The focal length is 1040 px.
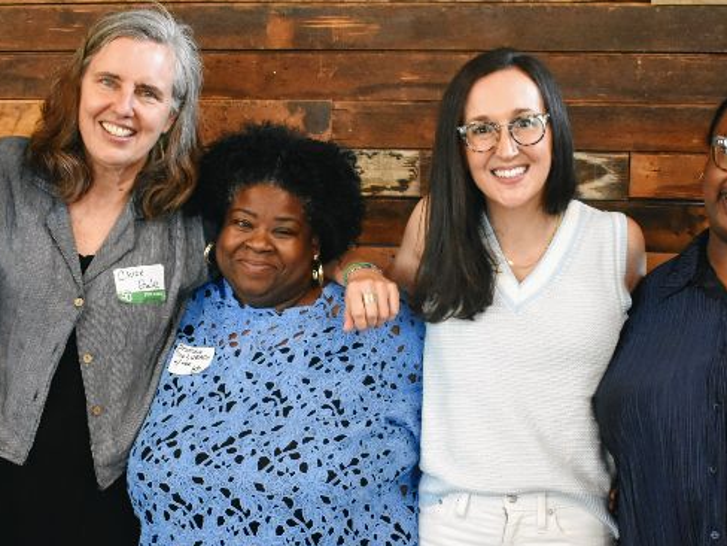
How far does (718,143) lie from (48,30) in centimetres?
170

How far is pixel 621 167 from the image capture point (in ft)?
8.47

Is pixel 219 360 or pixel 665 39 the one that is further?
pixel 665 39

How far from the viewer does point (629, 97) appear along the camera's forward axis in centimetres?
259

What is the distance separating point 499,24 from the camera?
261cm

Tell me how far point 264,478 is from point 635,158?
1.26 metres

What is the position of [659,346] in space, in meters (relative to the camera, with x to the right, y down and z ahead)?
(0.55, 0.14, 1.91)

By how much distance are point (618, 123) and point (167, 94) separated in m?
1.09

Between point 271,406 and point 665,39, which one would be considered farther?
point 665,39

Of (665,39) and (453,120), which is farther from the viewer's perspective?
(665,39)

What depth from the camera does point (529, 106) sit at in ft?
6.76

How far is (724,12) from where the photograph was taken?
8.45ft

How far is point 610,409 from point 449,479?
34 centimetres

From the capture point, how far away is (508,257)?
2.12 meters

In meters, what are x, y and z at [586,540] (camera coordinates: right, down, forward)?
(0.43, 0.52, 1.96)

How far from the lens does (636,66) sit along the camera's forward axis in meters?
2.59

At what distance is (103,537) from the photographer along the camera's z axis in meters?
2.14

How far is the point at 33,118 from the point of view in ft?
9.00

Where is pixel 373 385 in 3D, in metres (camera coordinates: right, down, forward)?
(0.02, 0.22, 2.03)

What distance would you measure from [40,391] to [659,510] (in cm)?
122

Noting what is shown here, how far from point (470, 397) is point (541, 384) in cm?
14
